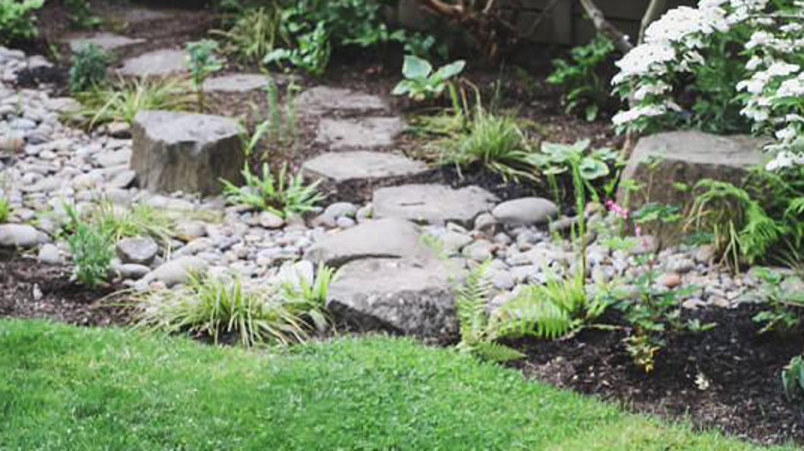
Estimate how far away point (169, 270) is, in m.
6.26
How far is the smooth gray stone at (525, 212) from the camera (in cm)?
696.9
